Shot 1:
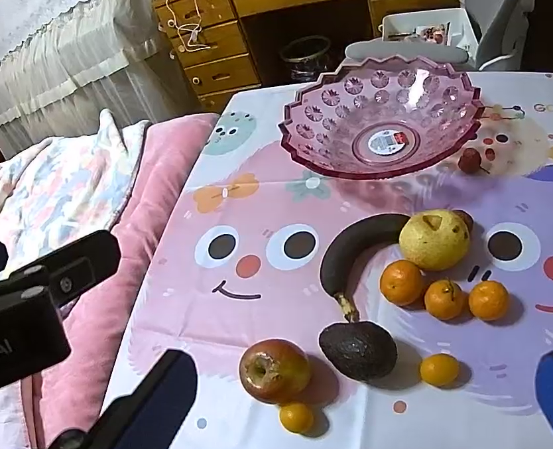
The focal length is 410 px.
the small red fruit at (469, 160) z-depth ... 0.469 meters.
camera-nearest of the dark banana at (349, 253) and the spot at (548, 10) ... The dark banana at (349, 253).
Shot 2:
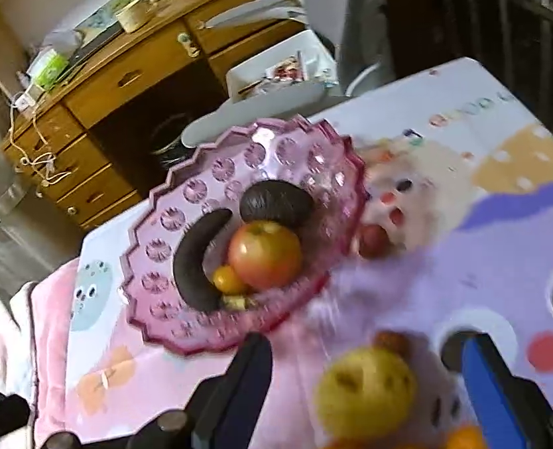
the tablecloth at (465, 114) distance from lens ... 0.428 meters.
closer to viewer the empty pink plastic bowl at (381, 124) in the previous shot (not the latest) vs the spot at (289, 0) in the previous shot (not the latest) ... The empty pink plastic bowl at (381, 124) in the previous shot (not the latest).
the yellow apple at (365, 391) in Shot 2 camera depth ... 0.246 meters.
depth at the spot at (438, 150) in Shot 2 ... 0.413 meters.
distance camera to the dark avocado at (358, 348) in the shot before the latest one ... 0.350 meters.
